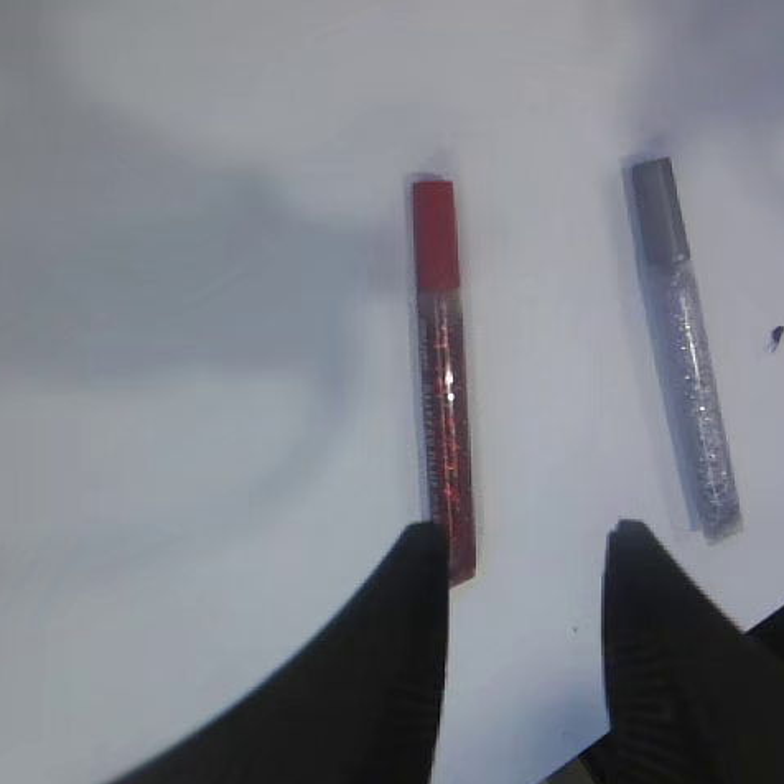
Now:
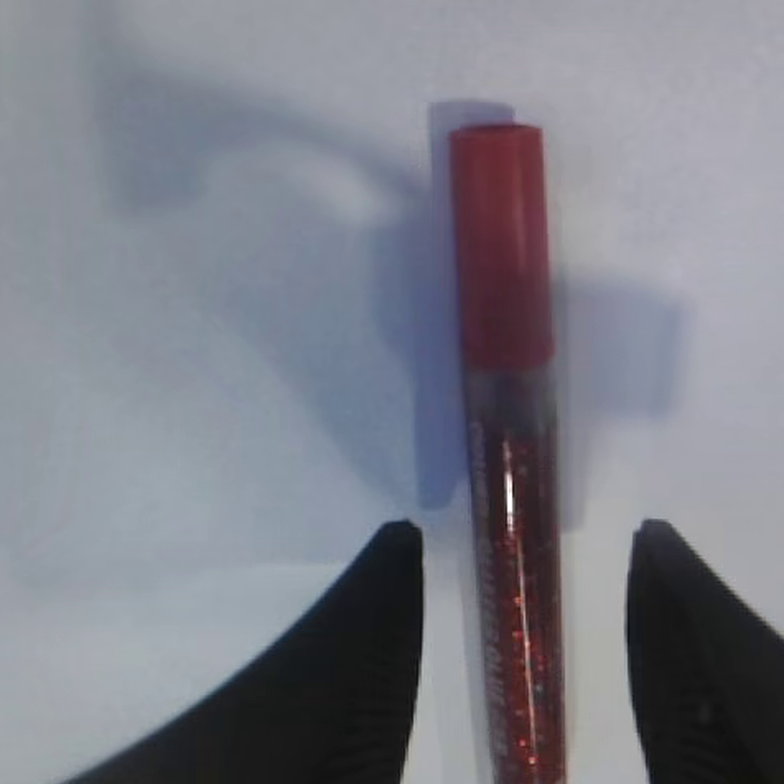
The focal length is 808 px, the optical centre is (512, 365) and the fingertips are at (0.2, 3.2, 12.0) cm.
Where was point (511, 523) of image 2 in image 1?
[440, 374]
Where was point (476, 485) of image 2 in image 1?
[423, 355]
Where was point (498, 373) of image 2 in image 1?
[434, 292]
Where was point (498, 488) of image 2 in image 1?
[433, 355]
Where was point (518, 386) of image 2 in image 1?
[442, 298]
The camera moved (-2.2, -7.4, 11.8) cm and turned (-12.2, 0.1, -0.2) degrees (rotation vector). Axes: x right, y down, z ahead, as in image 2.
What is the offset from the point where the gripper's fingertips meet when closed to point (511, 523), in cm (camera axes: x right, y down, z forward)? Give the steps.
In image 1: (440, 374)
Lens distortion: small
With the camera's turn undone = (440, 374) rotated by (12.2, -0.1, 0.2) degrees = (437, 199)
Disparity in y = 199 - 523 = -324 px
Pixels from centre = 199 - 365 = -166 px
Depth = (focal length × move down - pixels from centre × move ahead) / disparity = (808 × (-7.4) - (-166) × 11.8) / (-324) = (-5979.2 - (-1958.8)) / (-324) = -4020.4 / (-324) = 12.4 cm
Right of the camera = (x - centre x) × depth / focal length = (511 - 512) × 12.4 / 808 = 0.0 cm
Down from the camera = (y - centre y) × depth / focal length = (523 - 365) × 12.4 / 808 = 2.4 cm
From the fingertips = (right, down, depth) - fingertips = (0.0, 2.4, 12.4) - (0.2, 3.2, 12.0) = (-0.2, -0.8, 0.4) cm
Is that point where the fingertips would close? maybe
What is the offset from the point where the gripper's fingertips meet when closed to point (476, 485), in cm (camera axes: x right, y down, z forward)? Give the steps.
In image 1: (423, 355)
Lens distortion: small
With the camera's turn undone = (423, 355) rotated by (12.2, -0.1, 0.2) degrees = (420, 179)
Disparity in y = 179 - 485 = -306 px
Pixels from centre = 179 - 365 = -186 px
Depth = (focal length × move down - pixels from centre × move ahead) / disparity = (808 × (-7.4) - (-186) × 11.8) / (-306) = (-5979.2 - (-2194.8)) / (-306) = -3784.4 / (-306) = 12.4 cm
Right of the camera = (x - centre x) × depth / focal length = (476 - 512) × 12.4 / 808 = -0.6 cm
Down from the camera = (y - centre y) × depth / focal length = (485 - 365) × 12.4 / 808 = 1.8 cm
From the fingertips = (right, down, depth) - fingertips = (-0.6, 1.8, 12.4) - (0.2, 3.2, 12.0) = (-0.8, -1.4, 0.4) cm
Is that point where the fingertips would close? maybe
